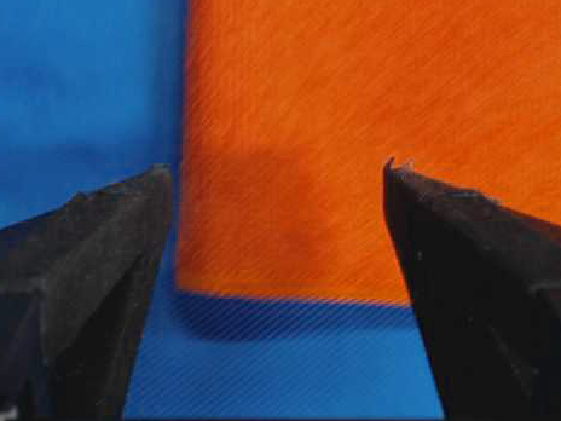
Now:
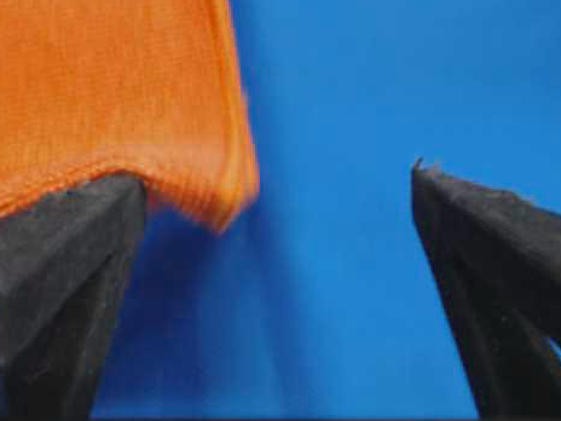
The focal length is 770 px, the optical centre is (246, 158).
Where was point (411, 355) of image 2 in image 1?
out of view
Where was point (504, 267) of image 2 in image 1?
on the gripper
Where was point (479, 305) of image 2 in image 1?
on the gripper
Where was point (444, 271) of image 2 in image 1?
on the gripper
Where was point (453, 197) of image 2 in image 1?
on the gripper
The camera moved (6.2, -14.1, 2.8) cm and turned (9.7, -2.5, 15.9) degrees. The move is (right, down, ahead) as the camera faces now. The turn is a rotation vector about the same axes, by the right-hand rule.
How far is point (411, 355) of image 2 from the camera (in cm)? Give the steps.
Same point in image 1: out of view, so can't triangulate
Depth by eye ≈ 21.7 cm
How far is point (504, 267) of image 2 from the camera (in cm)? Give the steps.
Same point in image 1: it moves with the camera, so can't triangulate
Depth by eye ≈ 10.7 cm
